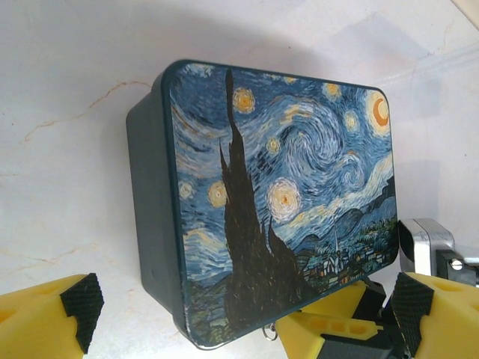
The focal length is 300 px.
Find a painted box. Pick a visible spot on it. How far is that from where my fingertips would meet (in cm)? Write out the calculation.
Where the fingertips would meet: at (244, 288), depth ≈ 9.4 cm
Painted box: at (284, 194), depth ≈ 15.6 cm
Ahead = object depth - fingertip depth = 15.6 - 9.4 = 6.2 cm
Right of the fingertips ≈ 2.2 cm
Down from the fingertips ≈ -2.7 cm
Distance = √(ahead² + right² + down²) = √(6.2² + 2.2² + (-2.7)²) = 7.1 cm
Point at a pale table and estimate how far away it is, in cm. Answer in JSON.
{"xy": [68, 149], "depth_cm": 16.5}
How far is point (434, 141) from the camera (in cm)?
42.6
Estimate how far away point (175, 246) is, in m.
0.124
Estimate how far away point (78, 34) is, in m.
0.170
